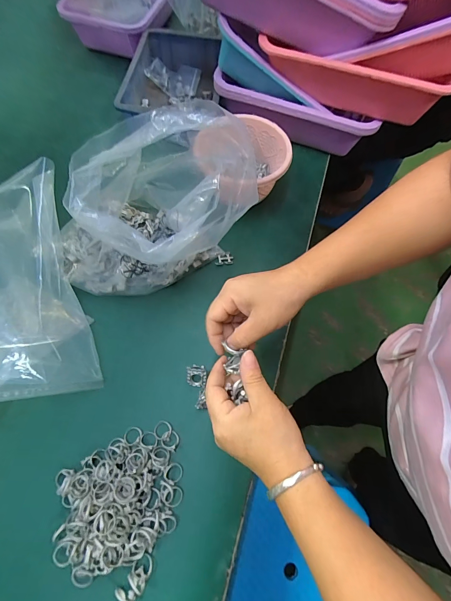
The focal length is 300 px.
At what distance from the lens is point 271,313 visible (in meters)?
0.28

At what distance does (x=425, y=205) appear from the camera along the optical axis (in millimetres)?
274

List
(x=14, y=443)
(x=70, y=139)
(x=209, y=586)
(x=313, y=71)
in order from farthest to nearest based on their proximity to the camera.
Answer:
(x=70, y=139), (x=313, y=71), (x=14, y=443), (x=209, y=586)

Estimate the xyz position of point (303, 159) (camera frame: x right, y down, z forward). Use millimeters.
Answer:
(147, -266, 564)

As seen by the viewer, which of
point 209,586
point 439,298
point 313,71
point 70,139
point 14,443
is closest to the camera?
point 439,298

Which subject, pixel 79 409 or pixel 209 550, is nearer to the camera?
pixel 209 550

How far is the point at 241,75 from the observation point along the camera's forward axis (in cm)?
51.0

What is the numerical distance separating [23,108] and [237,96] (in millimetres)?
459

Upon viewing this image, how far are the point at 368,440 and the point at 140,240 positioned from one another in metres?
1.05

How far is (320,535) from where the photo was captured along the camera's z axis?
0.691 ft

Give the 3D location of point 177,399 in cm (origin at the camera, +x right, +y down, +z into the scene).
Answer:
(-6.3, 13.3, 39.8)

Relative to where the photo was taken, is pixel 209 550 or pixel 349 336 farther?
pixel 349 336

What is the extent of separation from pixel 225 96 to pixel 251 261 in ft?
1.01

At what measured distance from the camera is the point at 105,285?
1.500 feet

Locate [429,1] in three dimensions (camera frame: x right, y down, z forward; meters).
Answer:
(0.236, -0.347, 0.346)

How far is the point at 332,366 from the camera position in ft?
3.67

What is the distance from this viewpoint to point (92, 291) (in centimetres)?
45.8

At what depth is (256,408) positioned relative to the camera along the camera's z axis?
261 mm

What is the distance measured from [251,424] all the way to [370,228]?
0.21m

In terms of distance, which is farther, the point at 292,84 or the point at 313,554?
the point at 292,84

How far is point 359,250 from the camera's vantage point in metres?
0.29

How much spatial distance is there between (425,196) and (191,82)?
0.57 m

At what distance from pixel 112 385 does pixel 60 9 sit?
0.81 m
